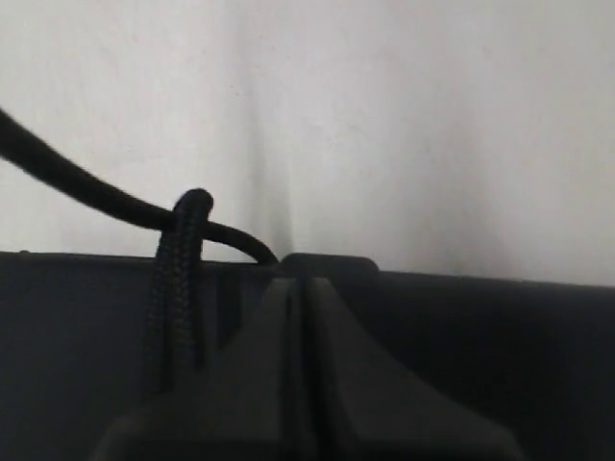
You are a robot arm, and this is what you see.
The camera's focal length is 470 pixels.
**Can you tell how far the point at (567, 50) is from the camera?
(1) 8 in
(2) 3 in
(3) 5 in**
1

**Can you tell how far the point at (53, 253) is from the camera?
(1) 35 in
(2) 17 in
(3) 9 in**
3

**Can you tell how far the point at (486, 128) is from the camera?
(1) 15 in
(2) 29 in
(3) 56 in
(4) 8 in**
4

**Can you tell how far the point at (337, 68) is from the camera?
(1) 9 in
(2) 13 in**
1

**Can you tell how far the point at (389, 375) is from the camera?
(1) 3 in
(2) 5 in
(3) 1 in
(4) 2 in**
1

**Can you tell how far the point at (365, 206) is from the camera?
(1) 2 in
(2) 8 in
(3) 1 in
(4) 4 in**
2

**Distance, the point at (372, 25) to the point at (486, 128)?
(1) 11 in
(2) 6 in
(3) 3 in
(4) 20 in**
3

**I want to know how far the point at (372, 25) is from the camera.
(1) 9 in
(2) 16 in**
1

